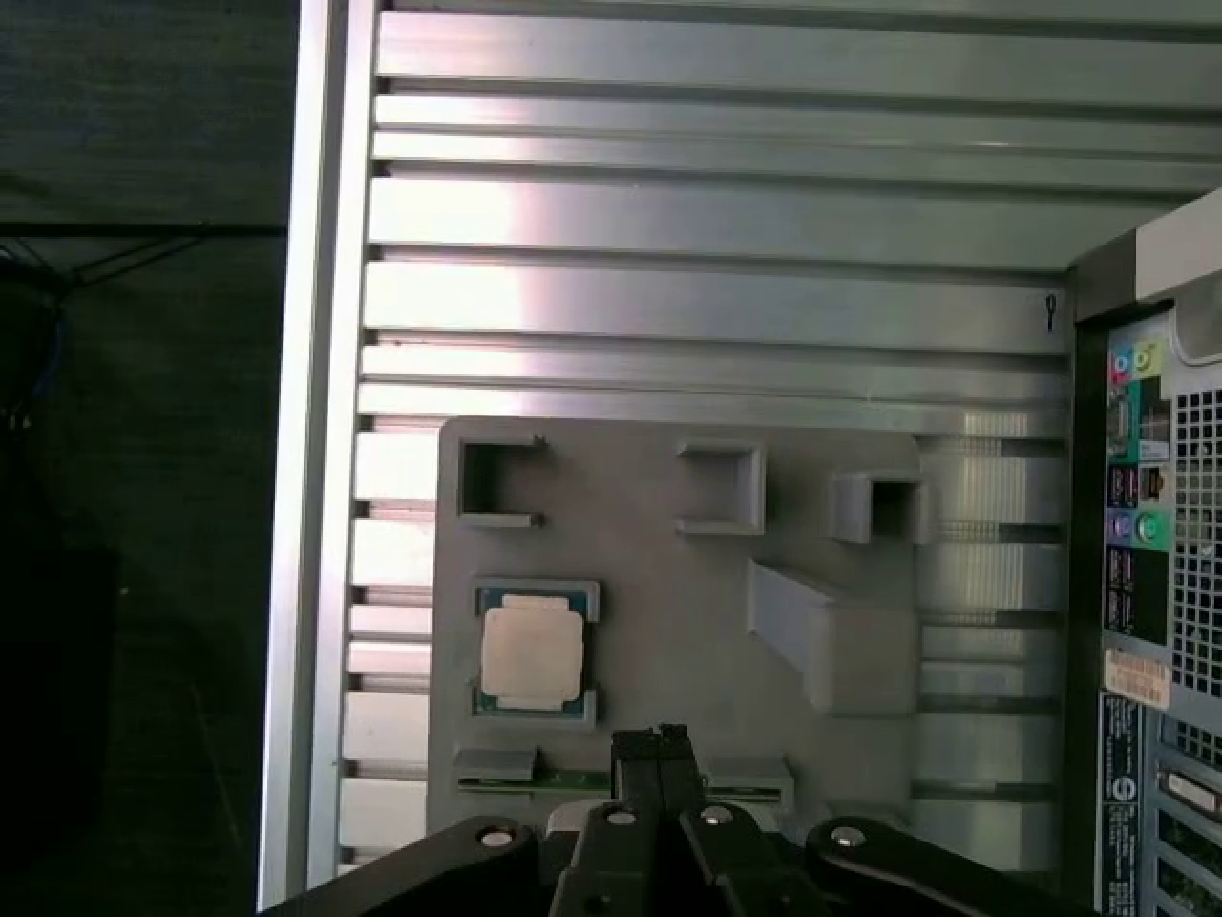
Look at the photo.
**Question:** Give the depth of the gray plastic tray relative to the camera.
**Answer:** Roughly 33.9 centimeters from the viewpoint.

